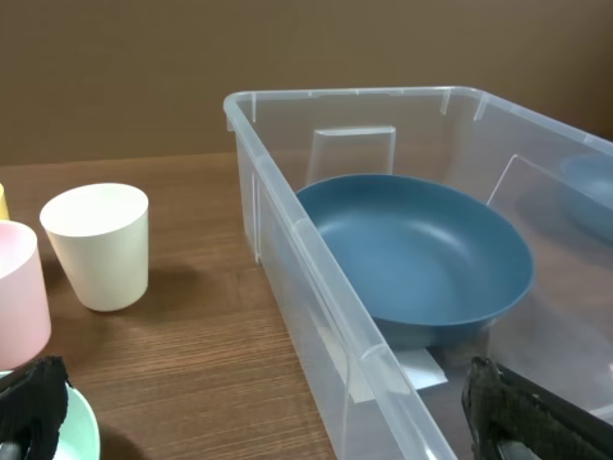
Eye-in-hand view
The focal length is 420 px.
Are my fingertips within 700 mm of the container at pixel (582, 337)?
[A] Yes
[B] No
A
how much further forward from fingertips to the green bowl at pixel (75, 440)
[A] 81 mm
[B] 216 mm
[C] 132 mm
A
How far is the green bowl from the tool's pointing line, up or down, in the wrist camera image?
[A] up 130 mm
[B] down 130 mm
B
